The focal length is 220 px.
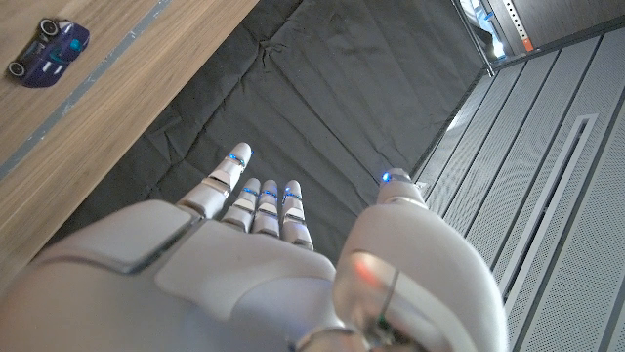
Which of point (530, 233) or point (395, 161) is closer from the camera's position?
point (395, 161)

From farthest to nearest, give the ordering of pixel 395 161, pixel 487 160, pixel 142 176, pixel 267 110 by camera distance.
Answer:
pixel 487 160 > pixel 395 161 > pixel 267 110 > pixel 142 176

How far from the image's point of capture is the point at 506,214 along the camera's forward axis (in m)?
1.286

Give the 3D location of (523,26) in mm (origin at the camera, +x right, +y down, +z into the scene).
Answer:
(1708, -1128, 1714)

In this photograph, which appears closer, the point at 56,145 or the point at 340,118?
the point at 56,145

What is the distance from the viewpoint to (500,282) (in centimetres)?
112.4

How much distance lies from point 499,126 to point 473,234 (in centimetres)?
89.5

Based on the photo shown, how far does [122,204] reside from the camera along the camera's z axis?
1.866ft

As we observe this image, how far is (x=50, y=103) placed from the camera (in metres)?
0.238

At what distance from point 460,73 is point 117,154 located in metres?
1.317

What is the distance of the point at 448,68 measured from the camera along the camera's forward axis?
98.7 centimetres

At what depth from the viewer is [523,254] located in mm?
1116

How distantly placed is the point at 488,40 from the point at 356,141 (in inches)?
80.63

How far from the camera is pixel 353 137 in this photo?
85.7cm

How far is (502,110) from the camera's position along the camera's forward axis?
1764 millimetres

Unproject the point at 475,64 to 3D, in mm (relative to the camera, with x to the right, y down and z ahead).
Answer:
(800, -518, 1037)

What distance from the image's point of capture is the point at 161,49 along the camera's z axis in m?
0.344

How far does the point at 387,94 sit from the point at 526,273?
3.522 ft

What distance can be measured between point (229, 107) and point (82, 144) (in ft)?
1.209

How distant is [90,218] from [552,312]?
170.0 centimetres

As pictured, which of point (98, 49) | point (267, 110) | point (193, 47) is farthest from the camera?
point (267, 110)

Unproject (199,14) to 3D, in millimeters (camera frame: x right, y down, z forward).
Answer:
(-186, -265, 372)

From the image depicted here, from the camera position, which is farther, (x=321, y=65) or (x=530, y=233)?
(x=530, y=233)
